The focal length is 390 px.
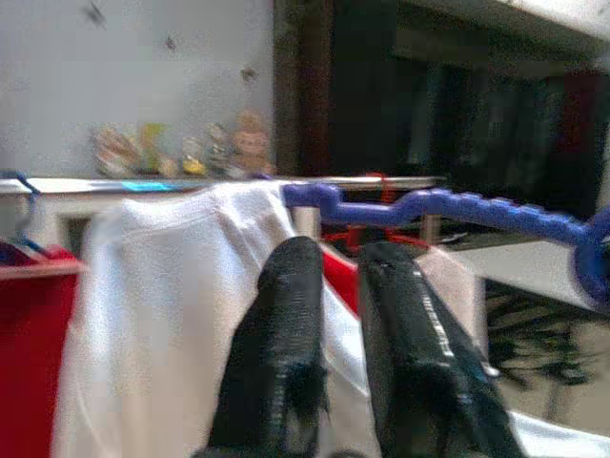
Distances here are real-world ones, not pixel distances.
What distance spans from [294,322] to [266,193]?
2.95 inches

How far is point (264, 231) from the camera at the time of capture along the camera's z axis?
131mm

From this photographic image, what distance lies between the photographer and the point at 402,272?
7.7cm

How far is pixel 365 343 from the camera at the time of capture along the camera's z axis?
0.075 metres

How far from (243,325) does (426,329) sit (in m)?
0.031

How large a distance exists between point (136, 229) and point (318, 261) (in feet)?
0.265

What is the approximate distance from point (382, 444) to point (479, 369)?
21mm

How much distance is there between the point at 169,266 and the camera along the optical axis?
13.9cm

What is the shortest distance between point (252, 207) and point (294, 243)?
3.7cm

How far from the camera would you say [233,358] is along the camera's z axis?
63 millimetres

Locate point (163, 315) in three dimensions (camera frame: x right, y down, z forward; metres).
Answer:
(-0.052, 0.031, 0.142)

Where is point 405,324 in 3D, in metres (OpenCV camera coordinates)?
(0.016, 0.015, 0.064)

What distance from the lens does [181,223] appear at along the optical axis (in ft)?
0.448

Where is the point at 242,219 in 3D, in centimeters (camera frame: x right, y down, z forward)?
(-2.2, -0.4, 13.3)

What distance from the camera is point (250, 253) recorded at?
134 millimetres

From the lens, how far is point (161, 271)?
0.140 metres

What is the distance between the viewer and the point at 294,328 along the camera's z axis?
0.207ft
